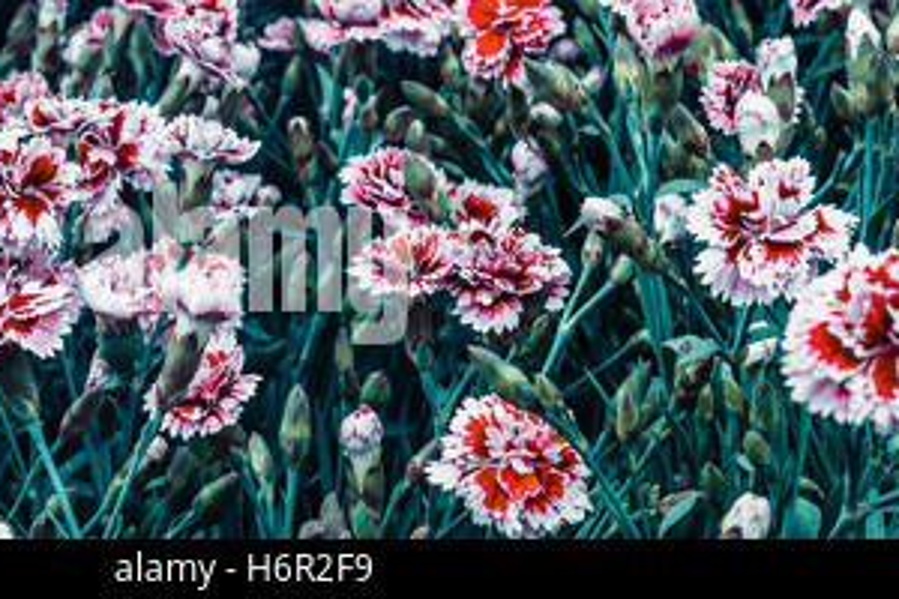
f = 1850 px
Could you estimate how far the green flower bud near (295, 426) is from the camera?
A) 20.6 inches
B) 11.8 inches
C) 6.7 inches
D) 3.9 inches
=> A) 20.6 inches
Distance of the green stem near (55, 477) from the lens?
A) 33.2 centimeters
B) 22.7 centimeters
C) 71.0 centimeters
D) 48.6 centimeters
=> D) 48.6 centimeters
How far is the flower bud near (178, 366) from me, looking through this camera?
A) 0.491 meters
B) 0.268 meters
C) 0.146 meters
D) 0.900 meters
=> A) 0.491 meters
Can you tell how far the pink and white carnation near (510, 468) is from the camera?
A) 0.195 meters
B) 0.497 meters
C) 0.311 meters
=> B) 0.497 meters
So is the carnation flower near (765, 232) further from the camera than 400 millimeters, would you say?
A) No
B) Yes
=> B) Yes
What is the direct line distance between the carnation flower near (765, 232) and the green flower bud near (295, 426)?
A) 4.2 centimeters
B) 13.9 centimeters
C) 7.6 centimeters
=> B) 13.9 centimeters
